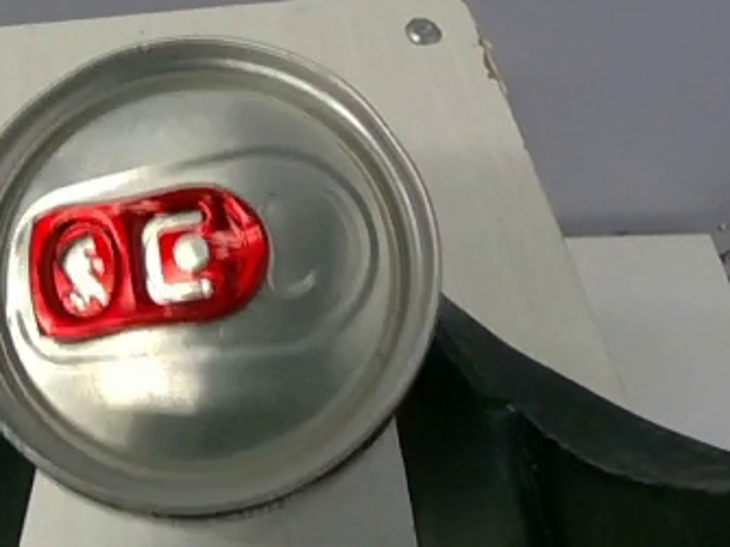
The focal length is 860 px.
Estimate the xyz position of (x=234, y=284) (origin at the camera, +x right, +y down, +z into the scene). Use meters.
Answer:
(-0.015, 0.001, 0.095)

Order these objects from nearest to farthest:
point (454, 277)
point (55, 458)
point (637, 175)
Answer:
point (55, 458), point (454, 277), point (637, 175)

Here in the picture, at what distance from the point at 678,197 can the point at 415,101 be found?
448 mm

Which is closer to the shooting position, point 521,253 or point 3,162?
point 3,162

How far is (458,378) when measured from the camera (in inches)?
3.99

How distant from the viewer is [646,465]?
72mm

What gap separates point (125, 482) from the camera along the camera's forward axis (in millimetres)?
89

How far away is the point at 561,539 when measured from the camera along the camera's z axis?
71 millimetres

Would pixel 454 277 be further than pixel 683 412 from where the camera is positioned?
No

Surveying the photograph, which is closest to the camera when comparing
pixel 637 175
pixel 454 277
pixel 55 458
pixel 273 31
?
pixel 55 458

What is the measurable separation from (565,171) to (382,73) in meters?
0.360

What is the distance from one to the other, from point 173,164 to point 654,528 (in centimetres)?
6.6

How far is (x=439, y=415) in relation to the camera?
0.112 meters

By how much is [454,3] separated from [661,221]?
45.0cm

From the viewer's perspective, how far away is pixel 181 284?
0.309 ft

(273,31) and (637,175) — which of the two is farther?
(637,175)

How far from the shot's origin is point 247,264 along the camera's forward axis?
0.313 ft

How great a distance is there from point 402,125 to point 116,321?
0.187m

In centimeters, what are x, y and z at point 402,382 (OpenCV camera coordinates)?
(0.4, 1.2, 9.7)

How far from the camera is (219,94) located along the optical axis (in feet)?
0.337

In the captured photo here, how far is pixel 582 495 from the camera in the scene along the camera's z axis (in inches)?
2.62

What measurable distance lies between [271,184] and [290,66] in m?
0.015

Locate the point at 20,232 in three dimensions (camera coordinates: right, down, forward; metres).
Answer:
(-0.040, -0.005, 0.097)
